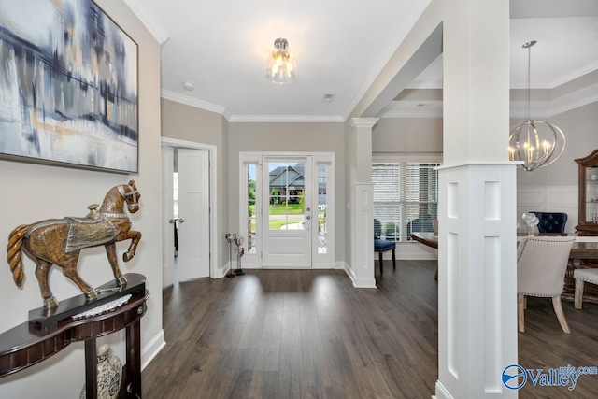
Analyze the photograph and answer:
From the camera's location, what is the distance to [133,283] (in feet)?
4.66

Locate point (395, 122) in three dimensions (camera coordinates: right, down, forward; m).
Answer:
(1.87, -1.48, 5.07)

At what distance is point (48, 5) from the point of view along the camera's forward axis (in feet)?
3.78

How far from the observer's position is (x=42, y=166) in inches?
47.3

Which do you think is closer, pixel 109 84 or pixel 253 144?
pixel 109 84

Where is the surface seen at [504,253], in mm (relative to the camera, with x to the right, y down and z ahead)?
(1022, 270, 1310)

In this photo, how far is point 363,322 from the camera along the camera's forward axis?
2654 mm

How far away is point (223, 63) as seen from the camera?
8.94 feet

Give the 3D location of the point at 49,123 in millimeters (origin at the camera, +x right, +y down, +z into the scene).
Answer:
(-1094, -331, 1150)

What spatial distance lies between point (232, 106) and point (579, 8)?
3.71 m

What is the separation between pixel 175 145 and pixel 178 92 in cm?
69

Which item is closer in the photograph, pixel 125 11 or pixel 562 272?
pixel 125 11

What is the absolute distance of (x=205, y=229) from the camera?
4094mm

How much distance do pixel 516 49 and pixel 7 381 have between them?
4.82 meters

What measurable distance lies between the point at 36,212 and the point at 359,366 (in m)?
2.17

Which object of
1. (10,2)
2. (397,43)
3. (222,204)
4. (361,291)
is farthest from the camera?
(222,204)

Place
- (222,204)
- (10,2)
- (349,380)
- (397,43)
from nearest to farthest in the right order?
1. (10,2)
2. (349,380)
3. (397,43)
4. (222,204)

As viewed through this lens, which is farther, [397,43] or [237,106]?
[237,106]

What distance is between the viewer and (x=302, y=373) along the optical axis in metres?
1.89

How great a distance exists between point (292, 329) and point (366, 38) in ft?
8.93

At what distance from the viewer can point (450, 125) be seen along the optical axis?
1.50 m

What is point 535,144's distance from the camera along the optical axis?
3514mm

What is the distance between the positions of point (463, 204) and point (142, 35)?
244 centimetres
